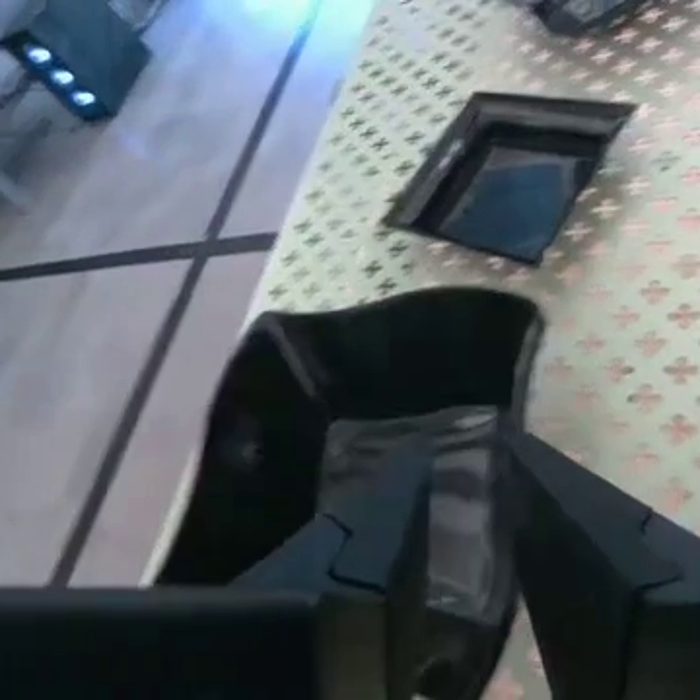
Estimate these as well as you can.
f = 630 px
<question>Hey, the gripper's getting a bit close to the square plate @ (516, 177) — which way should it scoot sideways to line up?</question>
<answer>right</answer>
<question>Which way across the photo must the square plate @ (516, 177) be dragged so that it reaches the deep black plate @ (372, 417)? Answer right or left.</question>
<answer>left</answer>
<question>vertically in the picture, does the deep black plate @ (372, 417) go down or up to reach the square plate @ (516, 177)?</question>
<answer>up</answer>
